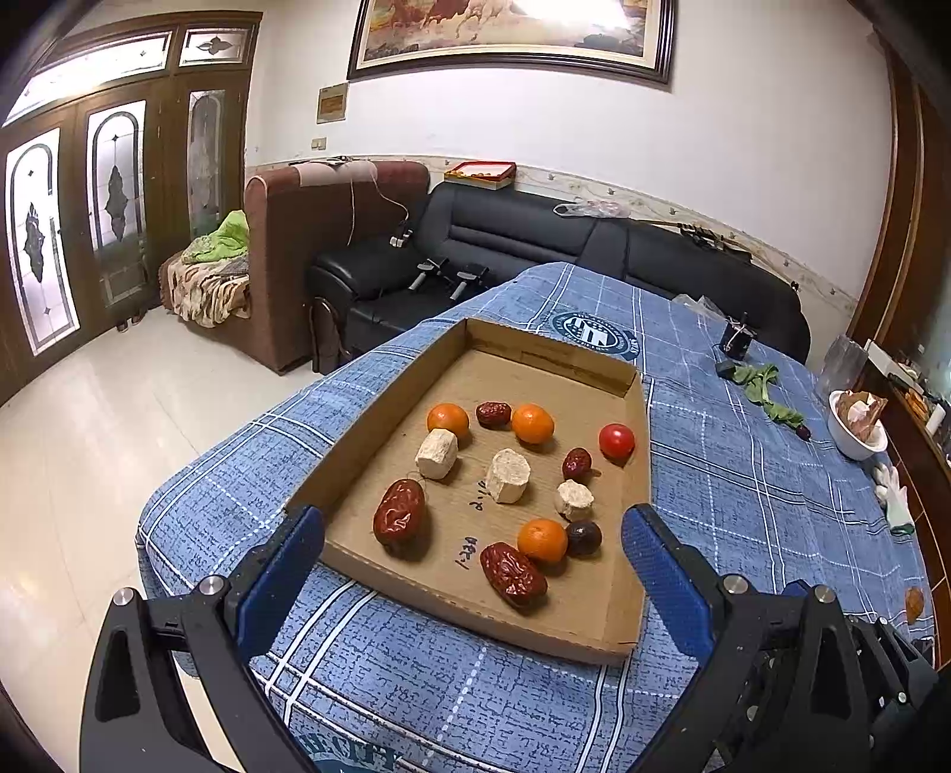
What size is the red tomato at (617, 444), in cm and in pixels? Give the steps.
True span ~ 3.2 cm
Edge pixels: (617, 423), (617, 461)
Span in the image = 461 - 423 = 38 px
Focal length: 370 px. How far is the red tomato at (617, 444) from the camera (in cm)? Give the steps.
Distance = focal length * true span / span in the image = 370 * 3.2 / 38 = 31.2 cm
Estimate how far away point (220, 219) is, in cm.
239.4
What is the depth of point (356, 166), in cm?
132.8
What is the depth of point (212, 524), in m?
0.19
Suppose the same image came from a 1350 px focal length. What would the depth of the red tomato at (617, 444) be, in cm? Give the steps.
Distance = focal length * true span / span in the image = 1350 * 3.2 / 38 = 113.7 cm
